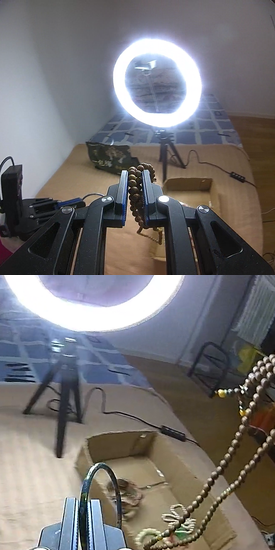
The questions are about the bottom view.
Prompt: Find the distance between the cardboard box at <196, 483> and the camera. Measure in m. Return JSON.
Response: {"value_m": 0.417}

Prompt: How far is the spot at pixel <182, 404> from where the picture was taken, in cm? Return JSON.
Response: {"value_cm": 163.0}

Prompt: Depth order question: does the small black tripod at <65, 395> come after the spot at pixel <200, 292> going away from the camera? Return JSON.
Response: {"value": false}

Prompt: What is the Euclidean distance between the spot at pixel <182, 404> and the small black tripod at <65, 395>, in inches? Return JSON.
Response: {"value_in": 51.0}

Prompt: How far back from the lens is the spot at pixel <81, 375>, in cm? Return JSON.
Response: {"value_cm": 72.3}

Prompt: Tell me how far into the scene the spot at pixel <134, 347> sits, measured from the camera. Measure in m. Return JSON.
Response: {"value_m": 2.027}

